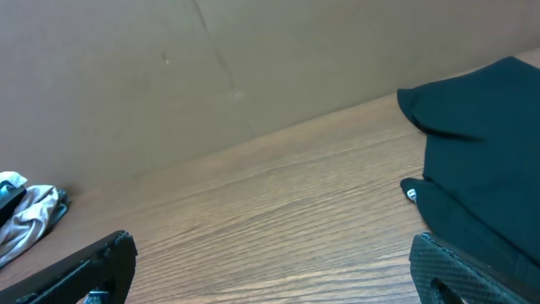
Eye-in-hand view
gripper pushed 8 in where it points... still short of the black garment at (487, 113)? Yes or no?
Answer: Yes.
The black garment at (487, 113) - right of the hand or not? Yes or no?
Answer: Yes.
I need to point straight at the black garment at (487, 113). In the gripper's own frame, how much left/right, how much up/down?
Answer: Right: 11.5 in, down: 2.5 in.
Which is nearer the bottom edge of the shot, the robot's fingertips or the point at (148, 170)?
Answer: The robot's fingertips.
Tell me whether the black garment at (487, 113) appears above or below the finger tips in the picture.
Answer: Above.
